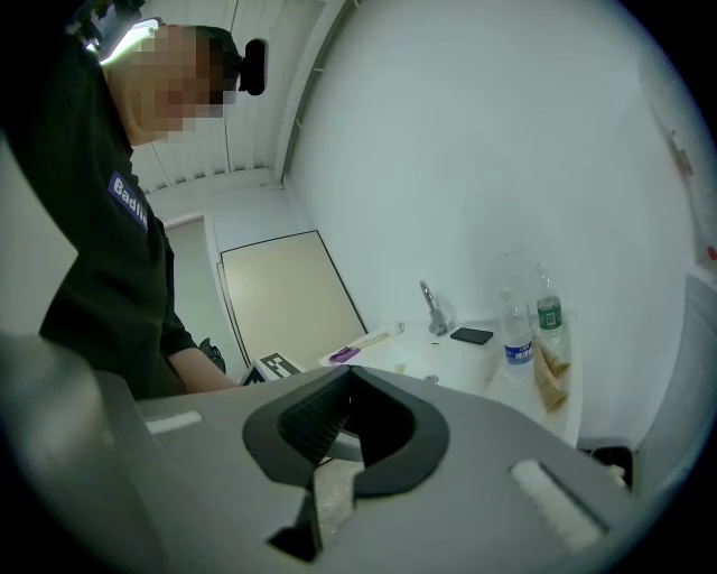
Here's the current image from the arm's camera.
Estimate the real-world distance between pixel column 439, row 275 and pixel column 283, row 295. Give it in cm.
The distance is about 106.5 cm.
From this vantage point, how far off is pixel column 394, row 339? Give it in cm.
It's 90.9 cm away.
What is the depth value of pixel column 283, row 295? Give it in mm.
The camera is 1224 mm from pixel column 283, row 295.
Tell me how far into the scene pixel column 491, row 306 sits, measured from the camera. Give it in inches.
Estimated at 21.0 in.
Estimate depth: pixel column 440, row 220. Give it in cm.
Roughly 61.1 cm.
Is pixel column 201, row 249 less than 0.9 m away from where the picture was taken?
Nope
